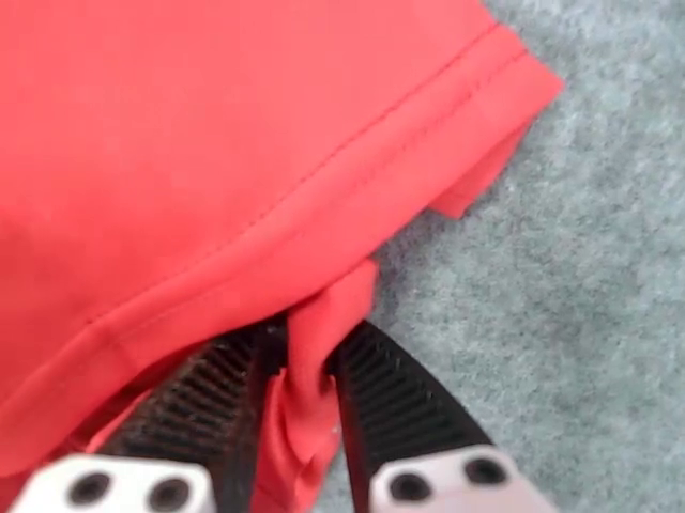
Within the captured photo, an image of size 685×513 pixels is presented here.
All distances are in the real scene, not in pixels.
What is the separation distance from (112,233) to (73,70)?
0.120 feet

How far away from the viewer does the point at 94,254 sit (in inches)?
4.52

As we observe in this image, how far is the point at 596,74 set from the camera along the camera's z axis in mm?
107

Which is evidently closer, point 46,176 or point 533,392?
point 46,176

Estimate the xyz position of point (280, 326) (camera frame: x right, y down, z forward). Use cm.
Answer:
(-1.4, 1.9, 11.9)

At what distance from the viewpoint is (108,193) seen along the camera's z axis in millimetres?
111

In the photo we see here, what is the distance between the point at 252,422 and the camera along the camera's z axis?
9.7cm

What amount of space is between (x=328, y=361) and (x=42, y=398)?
2.85 inches

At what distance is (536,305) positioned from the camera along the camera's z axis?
124 mm

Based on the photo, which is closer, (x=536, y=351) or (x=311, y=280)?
(x=311, y=280)

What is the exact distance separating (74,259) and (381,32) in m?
0.087

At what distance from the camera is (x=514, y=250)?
0.394 feet

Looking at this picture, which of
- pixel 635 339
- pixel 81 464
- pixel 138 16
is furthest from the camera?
pixel 635 339

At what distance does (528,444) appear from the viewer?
138 millimetres

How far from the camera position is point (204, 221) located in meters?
0.111

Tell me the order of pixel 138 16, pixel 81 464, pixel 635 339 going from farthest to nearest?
1. pixel 635 339
2. pixel 138 16
3. pixel 81 464

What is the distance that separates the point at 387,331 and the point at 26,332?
0.293 ft

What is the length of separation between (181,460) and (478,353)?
8.1 centimetres

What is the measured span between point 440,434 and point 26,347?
10.0cm

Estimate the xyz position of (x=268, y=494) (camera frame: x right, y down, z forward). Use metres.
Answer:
(-0.018, 0.065, 0.130)

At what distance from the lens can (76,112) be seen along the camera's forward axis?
4.26 inches

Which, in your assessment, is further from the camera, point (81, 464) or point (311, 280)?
point (311, 280)

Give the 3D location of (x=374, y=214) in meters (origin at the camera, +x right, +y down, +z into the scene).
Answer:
(0.008, -0.007, 0.103)
